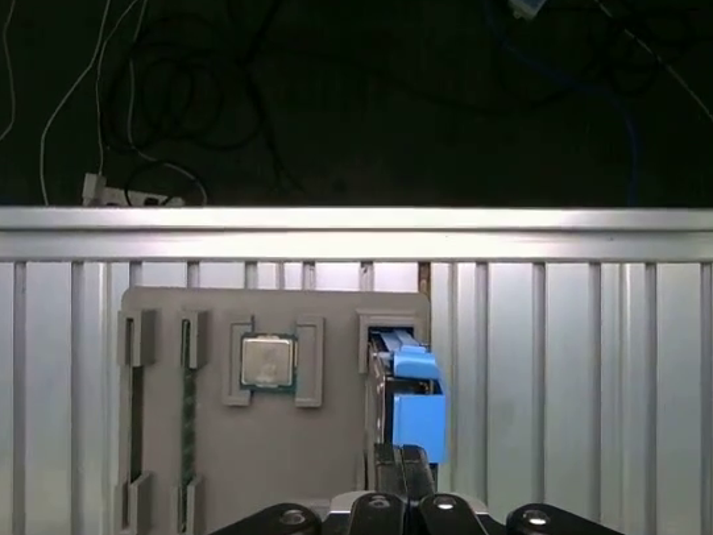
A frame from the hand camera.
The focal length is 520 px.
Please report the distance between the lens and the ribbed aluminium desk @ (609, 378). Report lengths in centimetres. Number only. 35.8
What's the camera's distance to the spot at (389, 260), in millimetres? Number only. 361
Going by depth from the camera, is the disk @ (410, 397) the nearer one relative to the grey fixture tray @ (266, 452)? yep
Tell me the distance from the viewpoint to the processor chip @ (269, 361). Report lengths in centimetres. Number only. 34.0
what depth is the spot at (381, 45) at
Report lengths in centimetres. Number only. 119.2
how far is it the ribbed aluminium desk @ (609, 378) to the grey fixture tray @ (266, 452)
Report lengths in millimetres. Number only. 242
